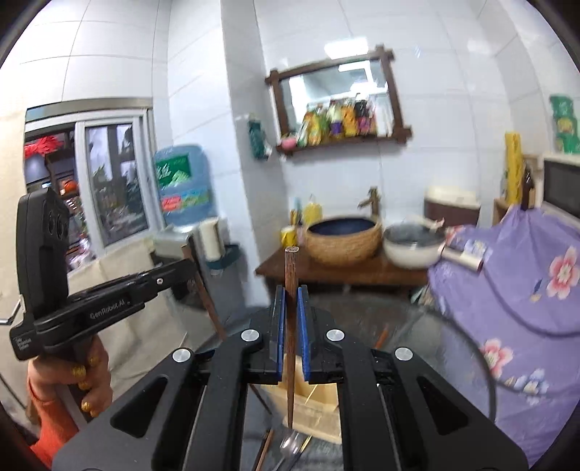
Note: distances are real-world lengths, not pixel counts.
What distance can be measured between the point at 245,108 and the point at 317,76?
0.472 m

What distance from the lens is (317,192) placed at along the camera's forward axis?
4.265ft

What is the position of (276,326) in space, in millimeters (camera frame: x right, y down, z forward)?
(-5, 38, 87)

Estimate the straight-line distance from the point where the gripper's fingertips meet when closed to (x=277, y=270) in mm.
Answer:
924

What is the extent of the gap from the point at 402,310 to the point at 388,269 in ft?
0.902

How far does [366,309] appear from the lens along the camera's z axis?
641 millimetres

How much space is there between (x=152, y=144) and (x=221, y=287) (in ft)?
2.955

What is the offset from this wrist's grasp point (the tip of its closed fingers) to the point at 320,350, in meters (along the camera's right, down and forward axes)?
(0.010, 0.006, -0.055)

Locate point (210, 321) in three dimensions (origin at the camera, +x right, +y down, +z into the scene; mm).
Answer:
(-403, 447, 1024)

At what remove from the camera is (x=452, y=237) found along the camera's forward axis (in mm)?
732

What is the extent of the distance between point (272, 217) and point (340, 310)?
2.329 ft

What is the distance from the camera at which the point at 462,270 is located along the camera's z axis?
0.631m

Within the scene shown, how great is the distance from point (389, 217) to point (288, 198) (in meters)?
0.628

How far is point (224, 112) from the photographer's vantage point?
0.936 meters

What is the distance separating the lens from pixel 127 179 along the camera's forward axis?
96.9 cm

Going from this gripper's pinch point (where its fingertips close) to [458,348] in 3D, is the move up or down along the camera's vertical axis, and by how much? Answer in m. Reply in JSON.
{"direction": "down", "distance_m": 0.248}

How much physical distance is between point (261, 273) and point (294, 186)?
0.584 m

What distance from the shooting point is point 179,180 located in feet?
2.986

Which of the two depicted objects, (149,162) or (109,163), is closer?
(109,163)

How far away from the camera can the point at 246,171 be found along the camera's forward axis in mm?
1035

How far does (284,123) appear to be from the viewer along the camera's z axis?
122.1 cm

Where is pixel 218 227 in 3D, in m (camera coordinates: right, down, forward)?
(-0.309, -0.027, 0.942)

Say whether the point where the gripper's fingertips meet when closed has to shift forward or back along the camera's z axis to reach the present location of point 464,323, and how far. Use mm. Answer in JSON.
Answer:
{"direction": "forward", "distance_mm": 413}

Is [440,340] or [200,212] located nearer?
[440,340]

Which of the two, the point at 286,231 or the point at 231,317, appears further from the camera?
the point at 286,231
